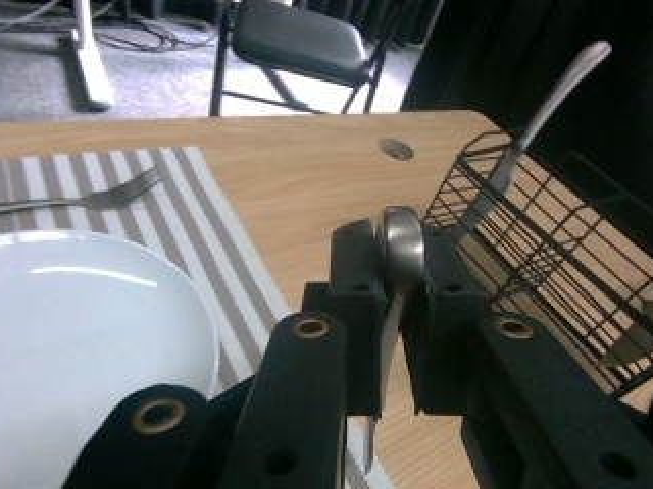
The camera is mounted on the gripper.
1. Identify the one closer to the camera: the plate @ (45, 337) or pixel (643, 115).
the plate @ (45, 337)
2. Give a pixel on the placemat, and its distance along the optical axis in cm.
(209, 231), 38.5 centimeters
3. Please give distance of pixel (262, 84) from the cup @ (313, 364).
I'd need a view that shows the cup, and this one doesn't.
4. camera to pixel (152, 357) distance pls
29.0 centimeters
